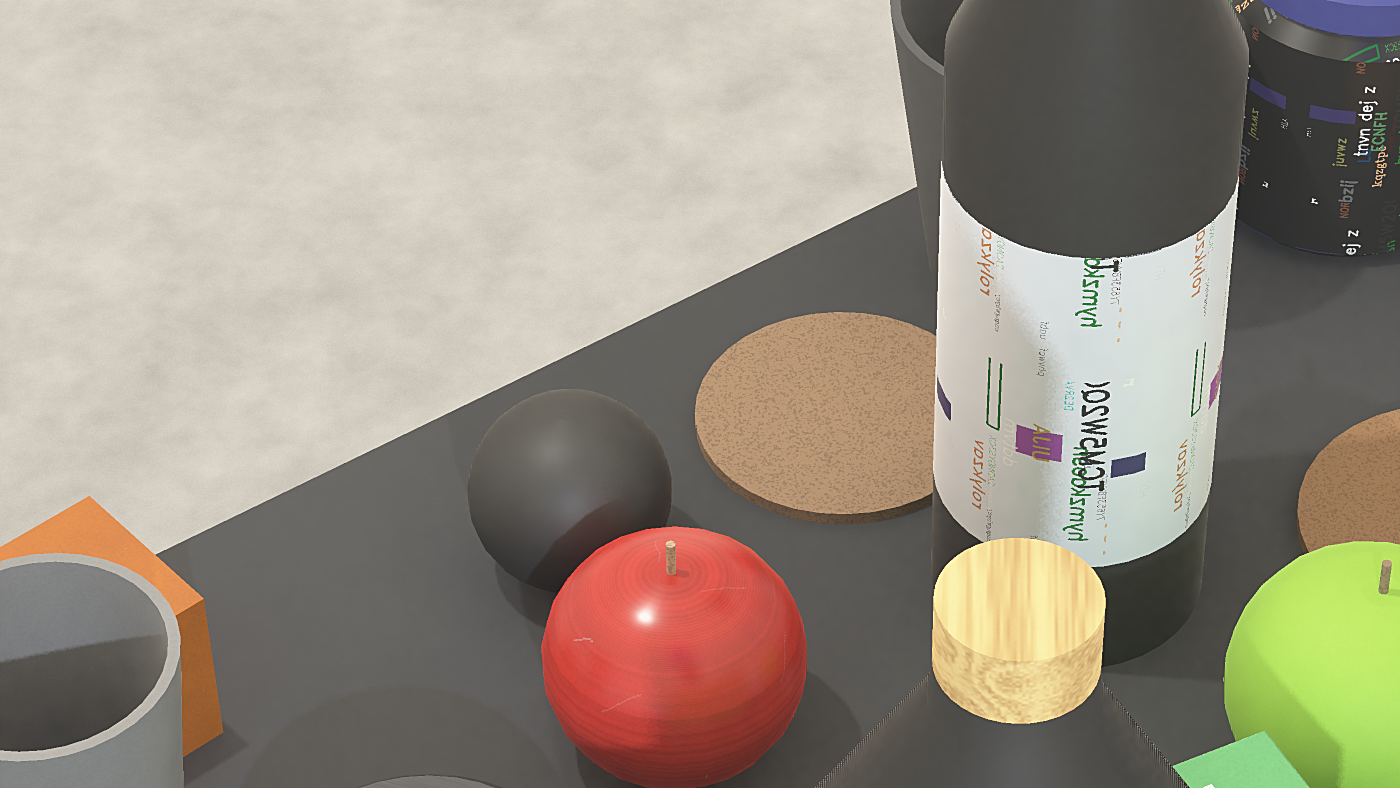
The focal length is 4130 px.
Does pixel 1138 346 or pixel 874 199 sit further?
pixel 874 199

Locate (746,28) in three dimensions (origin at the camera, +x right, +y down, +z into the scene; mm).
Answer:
(31, -243, 2751)

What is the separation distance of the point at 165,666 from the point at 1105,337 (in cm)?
25.2

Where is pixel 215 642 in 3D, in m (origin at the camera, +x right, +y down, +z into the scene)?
(-0.134, 0.069, 1.147)

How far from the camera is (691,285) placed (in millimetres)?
2564

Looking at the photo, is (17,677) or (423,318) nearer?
(17,677)

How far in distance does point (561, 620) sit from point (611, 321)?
1.47 m

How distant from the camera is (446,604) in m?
1.16

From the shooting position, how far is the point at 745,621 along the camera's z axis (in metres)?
1.07

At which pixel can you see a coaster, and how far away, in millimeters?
(824, 417), 1202 millimeters

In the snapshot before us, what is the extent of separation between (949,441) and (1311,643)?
0.12 m

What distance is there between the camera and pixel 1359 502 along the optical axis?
46.16 inches

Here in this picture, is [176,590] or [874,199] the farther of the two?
[874,199]

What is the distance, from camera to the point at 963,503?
1112 mm

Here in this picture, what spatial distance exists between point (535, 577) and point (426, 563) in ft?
0.15

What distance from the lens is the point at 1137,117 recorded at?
100.4 centimetres

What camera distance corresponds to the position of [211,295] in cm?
256.6

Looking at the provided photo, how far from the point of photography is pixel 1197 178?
1023 mm
